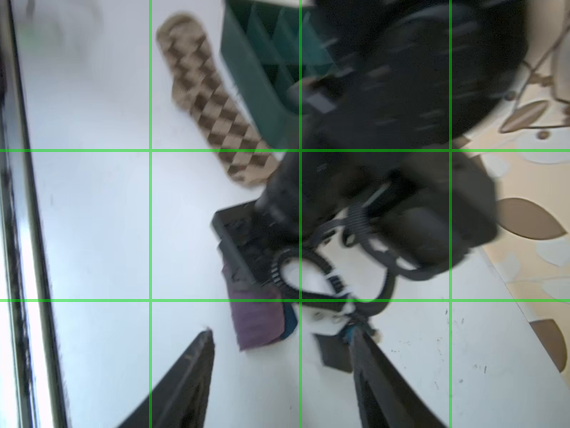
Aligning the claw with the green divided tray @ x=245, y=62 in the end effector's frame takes 4.9 cm to the left and 10.8 cm up.
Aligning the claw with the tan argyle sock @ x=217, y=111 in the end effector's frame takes 9.8 cm to the left and 4.6 cm up.
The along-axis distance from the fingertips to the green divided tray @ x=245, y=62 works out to 34.9 cm.
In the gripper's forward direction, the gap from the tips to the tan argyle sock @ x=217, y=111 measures 34.7 cm.
